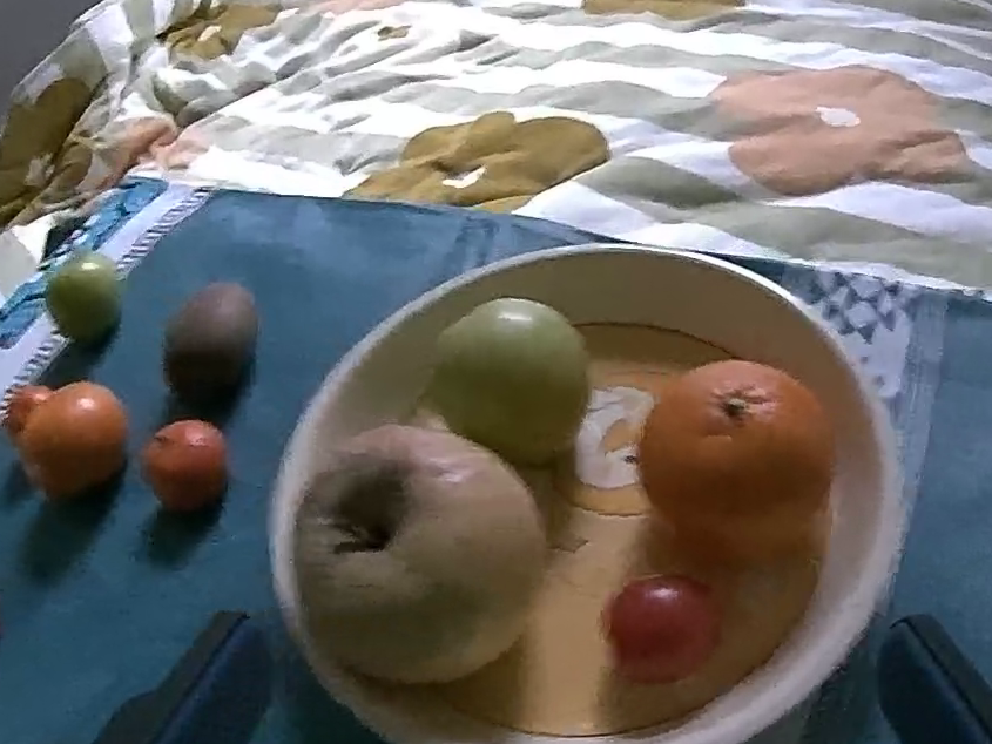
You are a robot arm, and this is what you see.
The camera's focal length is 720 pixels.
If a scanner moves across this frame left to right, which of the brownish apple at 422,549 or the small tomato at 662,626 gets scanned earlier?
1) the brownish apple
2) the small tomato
1) the brownish apple
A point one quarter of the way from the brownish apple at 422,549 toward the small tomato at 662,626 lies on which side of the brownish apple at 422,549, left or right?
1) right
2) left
1) right
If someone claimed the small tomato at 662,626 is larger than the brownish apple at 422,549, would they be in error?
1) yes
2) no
1) yes
